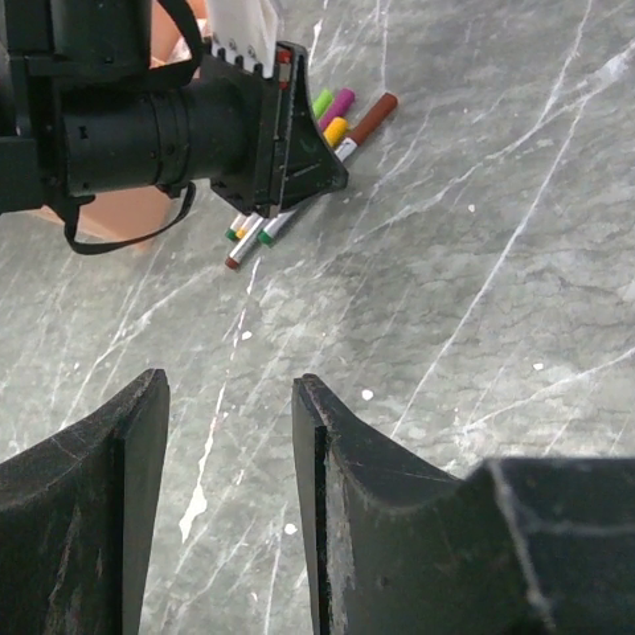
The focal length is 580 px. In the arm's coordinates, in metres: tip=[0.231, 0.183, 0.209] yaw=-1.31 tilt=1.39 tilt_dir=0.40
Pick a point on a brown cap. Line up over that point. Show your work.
Brown cap: pixel (384, 106)
Where the gripper would land: (480, 495)
Error right in the image ~ -0.015 m
Error up in the image ~ 0.272 m
Image right, in the arm's axes = (cos(yaw), sin(yaw)) = (cos(-1.31), sin(-1.31)) = (0.258, -0.966)
Image up, in the arm's axes = (-sin(yaw), cos(yaw)) = (0.966, 0.258)
Move = error right * image right + error up * image up = -0.015 * (0.258, -0.966) + 0.272 * (0.966, 0.258) = (0.259, 0.085) m
New position = tip + move = (0.231, 0.183) + (0.259, 0.085) = (0.490, 0.268) m
Length of the move = sqrt(0.259**2 + 0.085**2) = 0.273 m
Lined up before the move (within 0.02 m)? 0.273 >= 0.02, so no
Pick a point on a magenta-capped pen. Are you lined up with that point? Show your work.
Magenta-capped pen: pixel (345, 98)
Where the gripper would land: (480, 495)
Error right in the image ~ -0.043 m
Error up in the image ~ 0.297 m
Image right, in the arm's axes = (cos(yaw), sin(yaw)) = (cos(-1.31), sin(-1.31)) = (0.258, -0.966)
Image up, in the arm's axes = (-sin(yaw), cos(yaw)) = (0.966, 0.258)
Move = error right * image right + error up * image up = -0.043 * (0.258, -0.966) + 0.297 * (0.966, 0.258) = (0.276, 0.118) m
New position = tip + move = (0.231, 0.183) + (0.276, 0.118) = (0.507, 0.301) m
Length of the move = sqrt(0.276**2 + 0.118**2) = 0.300 m
Lined up (within 0.02 m)? 0.300 >= 0.02, so no
